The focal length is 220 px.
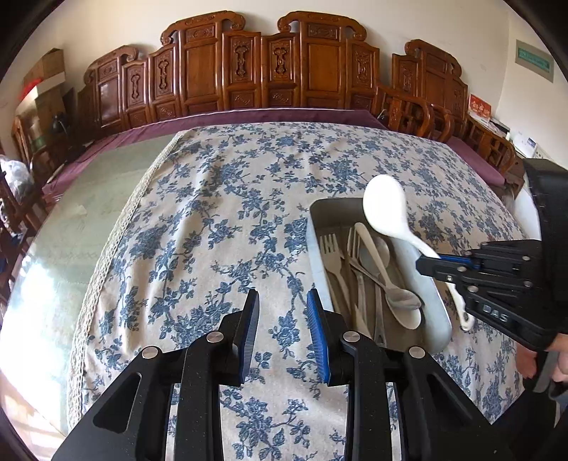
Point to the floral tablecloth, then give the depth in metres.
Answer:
(212, 219), 0.321 metres

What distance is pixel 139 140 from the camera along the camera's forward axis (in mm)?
855

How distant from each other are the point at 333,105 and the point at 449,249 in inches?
44.72

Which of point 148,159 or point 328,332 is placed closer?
point 328,332

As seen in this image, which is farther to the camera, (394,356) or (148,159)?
(148,159)

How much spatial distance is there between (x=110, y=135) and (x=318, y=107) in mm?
1398

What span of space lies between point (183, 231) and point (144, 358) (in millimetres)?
257

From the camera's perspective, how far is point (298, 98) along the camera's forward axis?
1.06 meters

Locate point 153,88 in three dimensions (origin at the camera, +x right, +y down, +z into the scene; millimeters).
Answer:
(-803, -944, 922)

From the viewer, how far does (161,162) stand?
43.5 cm

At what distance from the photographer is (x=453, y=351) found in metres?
0.18

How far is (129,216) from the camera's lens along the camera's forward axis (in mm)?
324

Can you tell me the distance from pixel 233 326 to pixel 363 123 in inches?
45.05

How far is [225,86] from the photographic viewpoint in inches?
38.84

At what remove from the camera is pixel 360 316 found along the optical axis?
0.22 metres

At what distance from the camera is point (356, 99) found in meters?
1.05

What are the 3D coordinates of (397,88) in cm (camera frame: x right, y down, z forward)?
(71.6, -96.7, 98.8)

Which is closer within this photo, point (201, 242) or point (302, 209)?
point (201, 242)
